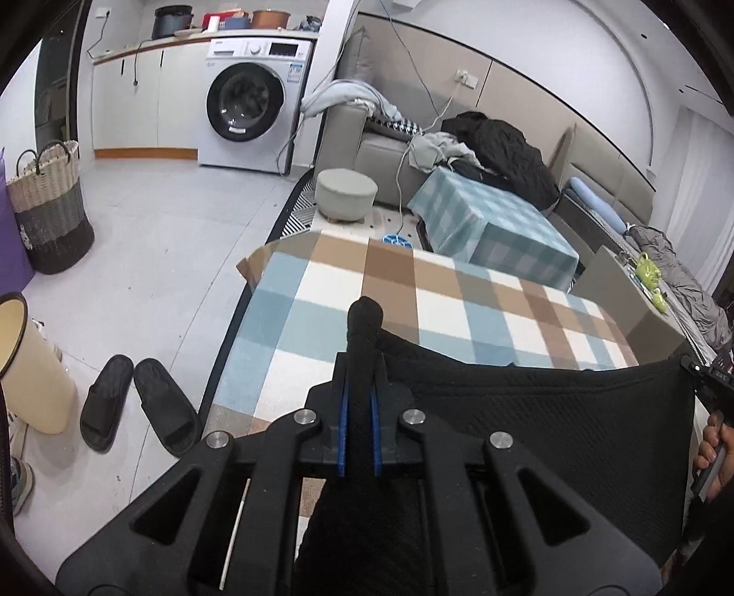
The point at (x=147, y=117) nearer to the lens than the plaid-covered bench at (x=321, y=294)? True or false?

false

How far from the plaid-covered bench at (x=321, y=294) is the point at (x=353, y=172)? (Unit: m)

1.398

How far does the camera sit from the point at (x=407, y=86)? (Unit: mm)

1827

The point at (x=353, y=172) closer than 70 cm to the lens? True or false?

false

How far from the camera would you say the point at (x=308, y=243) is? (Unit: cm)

40.1

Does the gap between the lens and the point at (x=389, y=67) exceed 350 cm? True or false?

false

